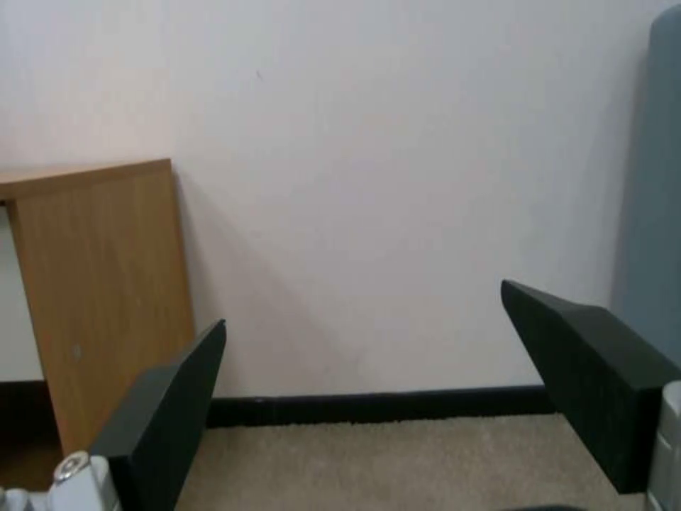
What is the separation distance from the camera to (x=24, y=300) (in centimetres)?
35.5

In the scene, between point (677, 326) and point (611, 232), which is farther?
point (611, 232)

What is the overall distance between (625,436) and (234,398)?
0.756 metres

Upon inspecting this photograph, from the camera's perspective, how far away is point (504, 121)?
61.0 cm

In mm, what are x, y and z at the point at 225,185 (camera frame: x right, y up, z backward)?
(-218, 102, -649)

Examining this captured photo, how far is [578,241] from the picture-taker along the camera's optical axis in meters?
0.649

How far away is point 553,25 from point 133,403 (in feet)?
2.349

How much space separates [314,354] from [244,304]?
0.534 feet

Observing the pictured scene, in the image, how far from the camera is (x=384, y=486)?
61.4cm

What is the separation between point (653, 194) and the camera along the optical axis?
539 millimetres

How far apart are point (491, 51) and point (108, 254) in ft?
2.115

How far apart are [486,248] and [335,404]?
1.279 ft

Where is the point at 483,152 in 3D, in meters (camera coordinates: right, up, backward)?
(0.259, 0.142, -0.622)

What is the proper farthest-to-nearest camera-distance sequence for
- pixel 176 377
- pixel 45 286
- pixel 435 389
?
pixel 435 389, pixel 45 286, pixel 176 377

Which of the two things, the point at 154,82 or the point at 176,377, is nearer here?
the point at 176,377

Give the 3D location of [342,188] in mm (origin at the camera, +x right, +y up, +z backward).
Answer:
(4, 96, -644)

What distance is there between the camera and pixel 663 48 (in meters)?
0.508

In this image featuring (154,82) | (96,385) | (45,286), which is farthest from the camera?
(154,82)

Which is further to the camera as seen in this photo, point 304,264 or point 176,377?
point 304,264

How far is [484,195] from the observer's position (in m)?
0.638

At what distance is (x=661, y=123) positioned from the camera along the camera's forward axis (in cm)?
51.7

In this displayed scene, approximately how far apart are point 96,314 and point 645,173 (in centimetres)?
83.6

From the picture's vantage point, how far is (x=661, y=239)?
52.8 cm
